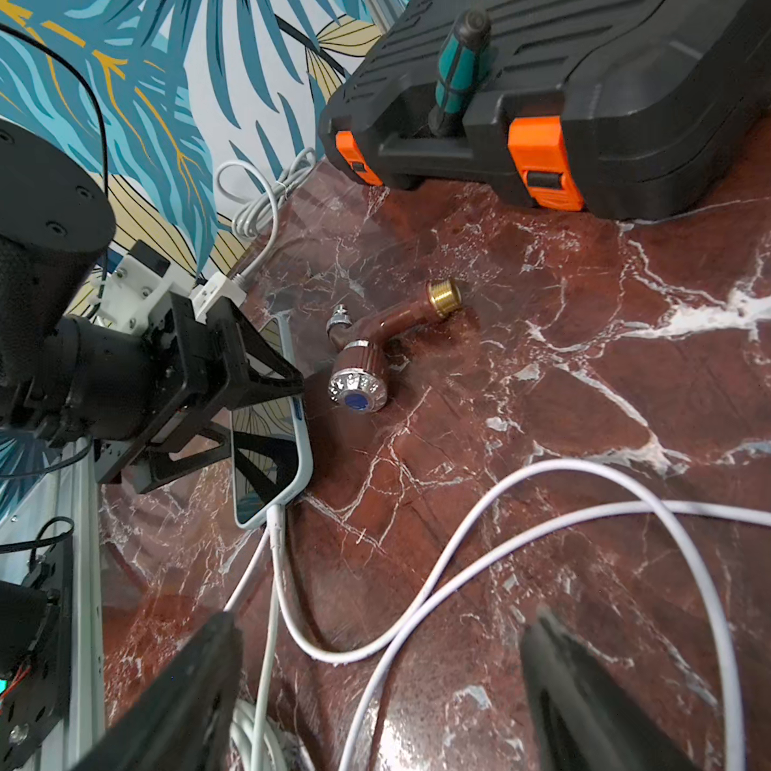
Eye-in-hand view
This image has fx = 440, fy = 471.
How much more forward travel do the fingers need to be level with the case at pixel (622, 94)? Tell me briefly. Approx. 6.5 inches.
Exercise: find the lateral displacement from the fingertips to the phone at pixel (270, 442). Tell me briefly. Maybe 3.1 inches to the left.
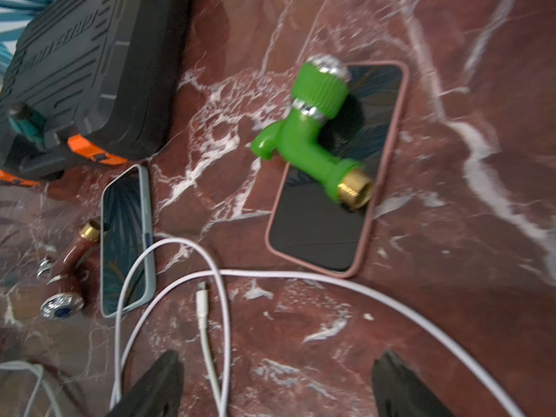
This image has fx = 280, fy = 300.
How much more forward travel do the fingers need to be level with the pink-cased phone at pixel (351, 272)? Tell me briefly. Approx. 3.3 inches.
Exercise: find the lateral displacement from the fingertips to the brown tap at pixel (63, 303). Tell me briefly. Maybe 9.1 inches to the left.
